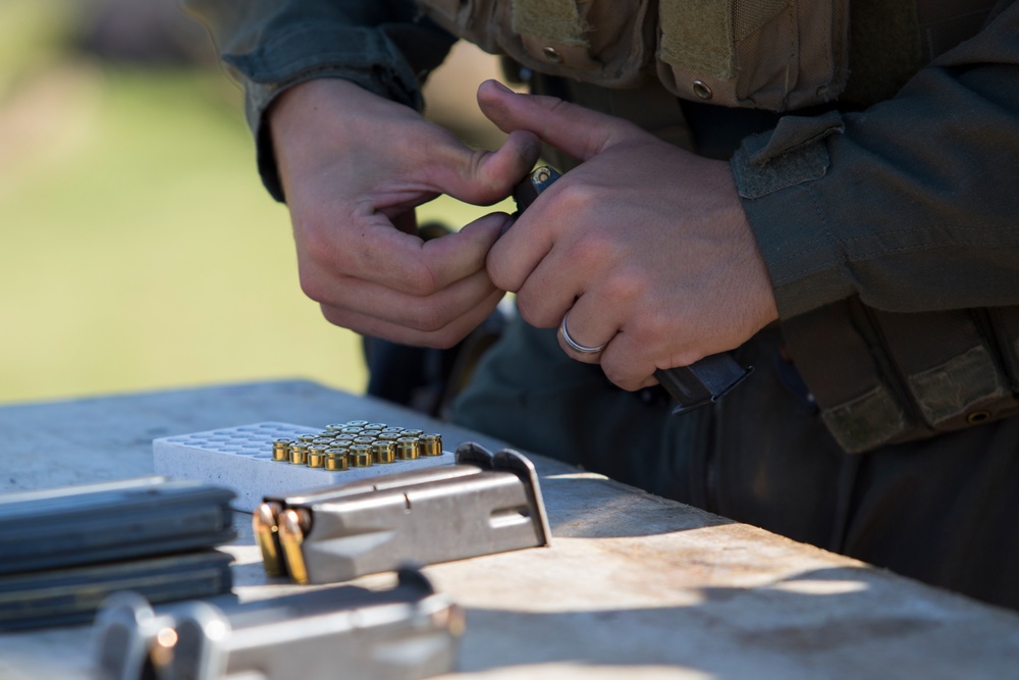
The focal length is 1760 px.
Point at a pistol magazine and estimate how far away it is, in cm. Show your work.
Location: (405, 518)
Edges: (260, 544), (539, 495)
Size in pixels = sqrt((539 - 260)^2 + (544 - 495)^2) = 283 px
Physical size ≈ 11.0 cm
Depth = focal length * physical size / size in pixels = 1760 * 11.0 / 283 = 68.4 cm
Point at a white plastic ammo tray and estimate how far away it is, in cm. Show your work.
Location: (258, 465)
Edges: (154, 457), (451, 463)
Size in pixels = sqrt((451 - 154)^2 + (463 - 457)^2) = 297 px
Physical size ≈ 13.1 cm
Depth = focal length * physical size / size in pixels = 1760 * 13.1 / 297 = 77.6 cm
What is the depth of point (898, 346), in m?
0.847
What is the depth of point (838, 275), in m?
0.778
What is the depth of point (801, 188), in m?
0.779
